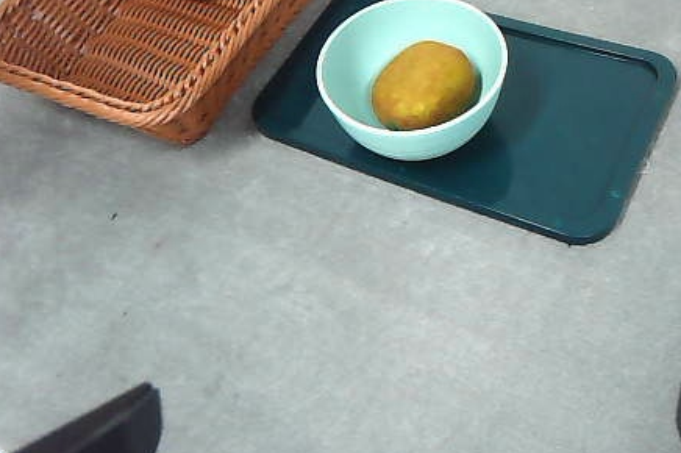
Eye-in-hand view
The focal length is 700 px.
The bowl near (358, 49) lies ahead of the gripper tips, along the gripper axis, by 15 inches.
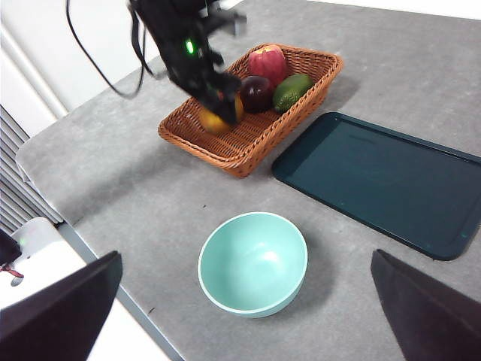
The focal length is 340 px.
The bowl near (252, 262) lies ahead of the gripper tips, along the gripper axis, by 10 inches.
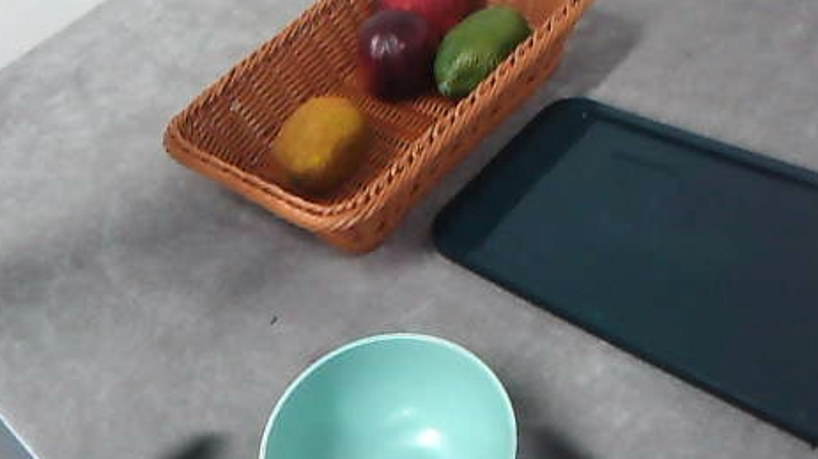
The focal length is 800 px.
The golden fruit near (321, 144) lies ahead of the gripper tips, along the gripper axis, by 16 inches.
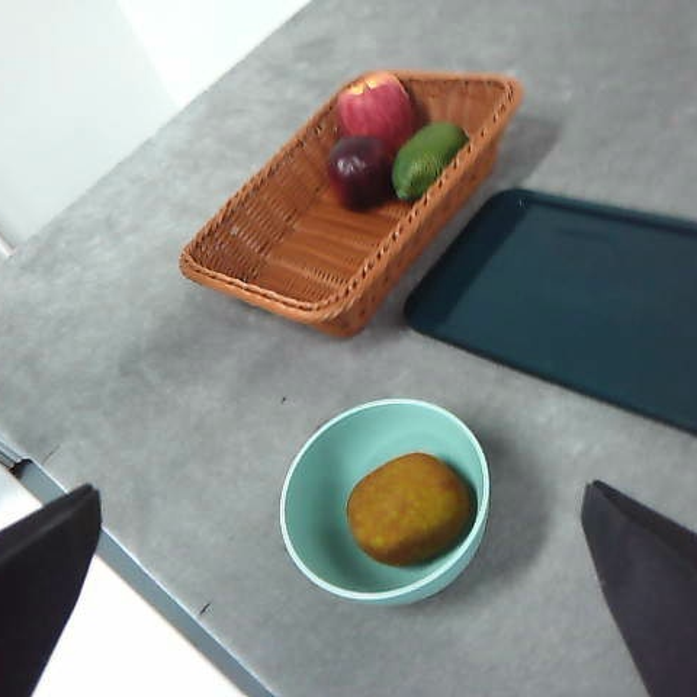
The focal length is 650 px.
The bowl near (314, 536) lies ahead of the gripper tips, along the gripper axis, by 8 inches.
